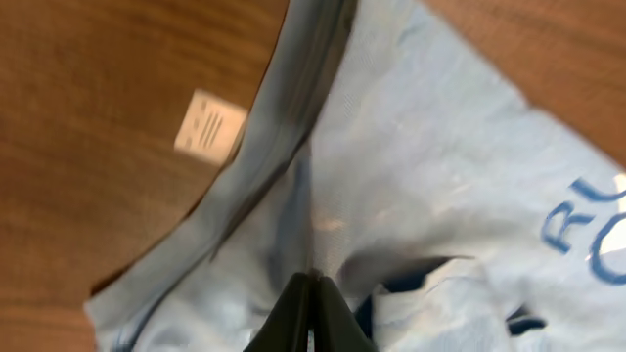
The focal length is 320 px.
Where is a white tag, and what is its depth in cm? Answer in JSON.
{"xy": [210, 121], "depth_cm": 13.7}
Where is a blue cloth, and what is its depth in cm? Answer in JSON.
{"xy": [411, 166], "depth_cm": 15.0}
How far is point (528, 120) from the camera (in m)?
0.15
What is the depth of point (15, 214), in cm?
13.9
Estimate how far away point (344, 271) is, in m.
0.16
